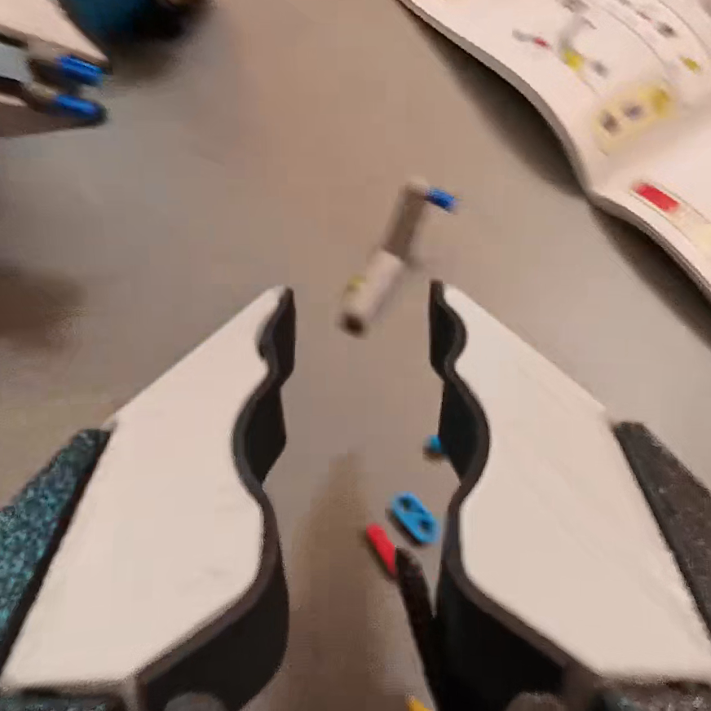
(1) Check: the blue pin at (441, 200) nearer than 10 centimetres to camera? Answer yes or no.
Solution: no
(2) Depth to the pins at (76, 107), please.
Solution: 15.7 centimetres
(3) camera to the point at (399, 664) distance pls
Solution: 17.4 centimetres
